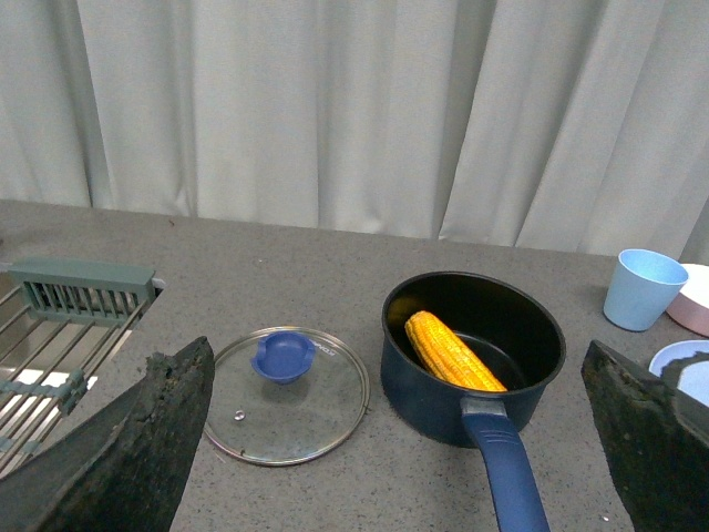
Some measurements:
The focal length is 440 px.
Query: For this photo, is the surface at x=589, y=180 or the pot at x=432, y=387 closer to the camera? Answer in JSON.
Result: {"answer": "pot at x=432, y=387"}
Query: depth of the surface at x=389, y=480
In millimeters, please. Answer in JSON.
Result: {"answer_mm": 368}
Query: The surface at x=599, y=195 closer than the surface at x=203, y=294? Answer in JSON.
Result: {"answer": false}
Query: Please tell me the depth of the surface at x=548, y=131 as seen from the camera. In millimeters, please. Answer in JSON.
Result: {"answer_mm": 617}
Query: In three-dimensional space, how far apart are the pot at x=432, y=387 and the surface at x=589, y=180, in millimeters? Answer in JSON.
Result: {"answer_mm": 446}
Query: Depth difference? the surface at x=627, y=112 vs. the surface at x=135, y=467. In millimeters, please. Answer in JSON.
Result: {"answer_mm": 526}
